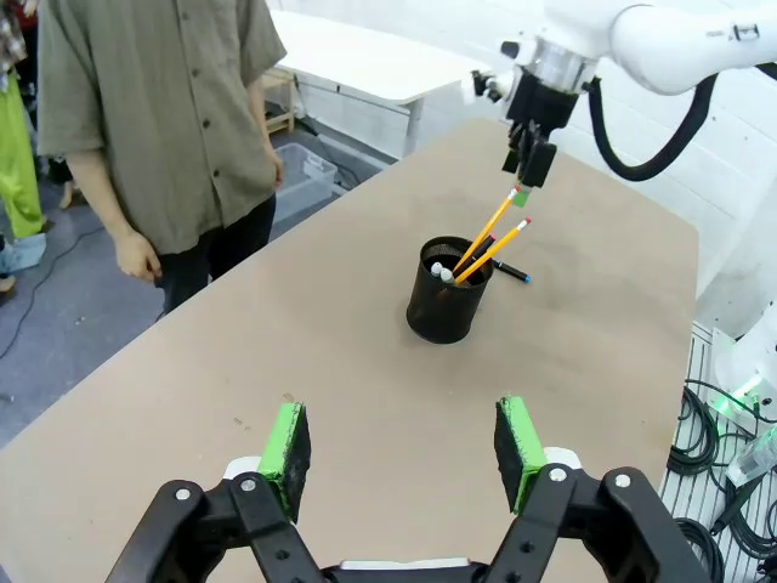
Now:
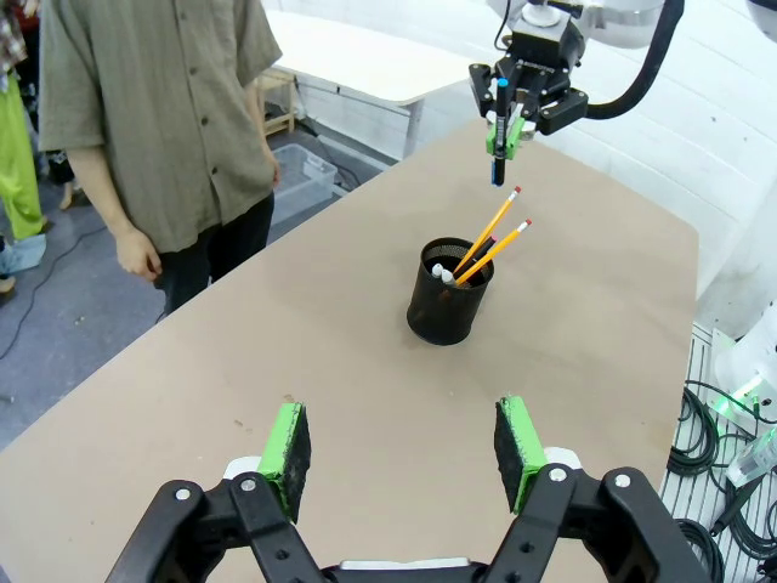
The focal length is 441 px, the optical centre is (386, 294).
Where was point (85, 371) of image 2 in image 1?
[85, 370]
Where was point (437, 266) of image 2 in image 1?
[436, 265]
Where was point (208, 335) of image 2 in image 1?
[207, 335]
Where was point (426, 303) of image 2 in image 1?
[426, 301]
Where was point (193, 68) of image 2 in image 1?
[195, 69]
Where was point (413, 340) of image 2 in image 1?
[412, 339]
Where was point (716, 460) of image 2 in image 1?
[716, 460]
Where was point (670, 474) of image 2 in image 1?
[670, 473]
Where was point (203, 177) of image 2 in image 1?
[204, 180]
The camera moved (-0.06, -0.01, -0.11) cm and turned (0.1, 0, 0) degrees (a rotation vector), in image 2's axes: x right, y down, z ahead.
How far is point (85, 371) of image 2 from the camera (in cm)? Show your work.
In image 1: (85, 370)
Lens distortion: too large to triangulate
Depth ≈ 135.5 cm
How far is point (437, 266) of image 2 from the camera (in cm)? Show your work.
In image 1: (436, 265)
Lens distortion: small
Corrected for the turn = (436, 265) rotated by (-0.1, 0, 0) degrees = (436, 266)
Parallax in x = 436 - 437 = -1 px, too small to triangulate
Depth ≈ 45.5 cm
